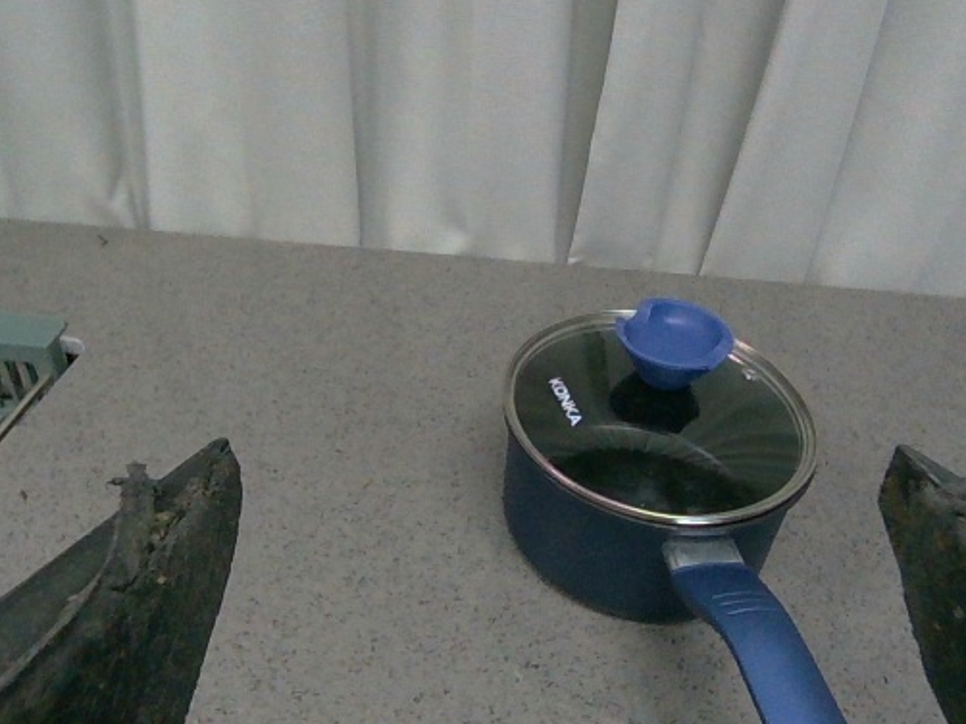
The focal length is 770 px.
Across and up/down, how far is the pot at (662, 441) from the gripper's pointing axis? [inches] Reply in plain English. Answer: Go 3.2 inches right and 7.0 inches down.
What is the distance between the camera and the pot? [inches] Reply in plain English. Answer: 15.3 inches from the camera.
